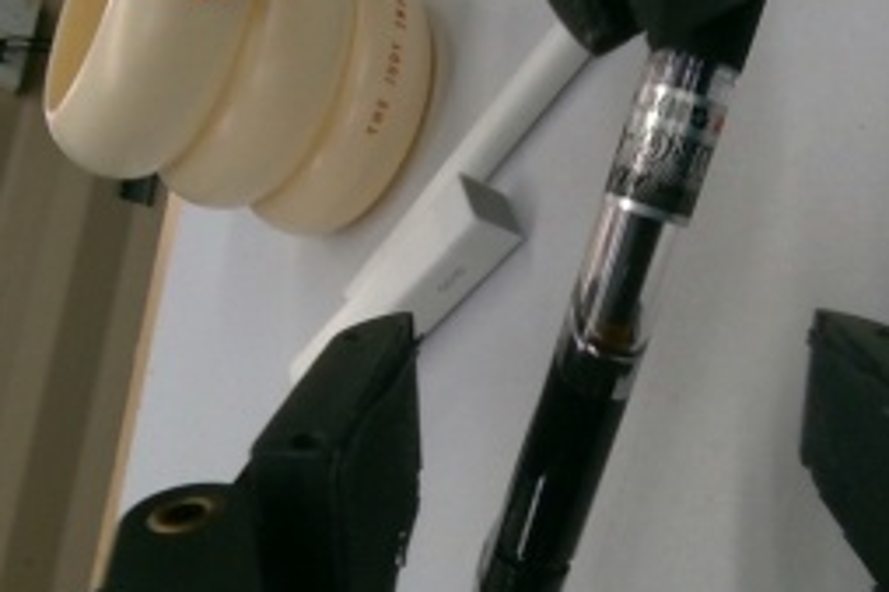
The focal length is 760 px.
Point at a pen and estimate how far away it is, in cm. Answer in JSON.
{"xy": [677, 110], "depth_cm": 9.2}
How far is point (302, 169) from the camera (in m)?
0.249
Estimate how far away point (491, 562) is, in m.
0.110
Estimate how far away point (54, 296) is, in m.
1.372
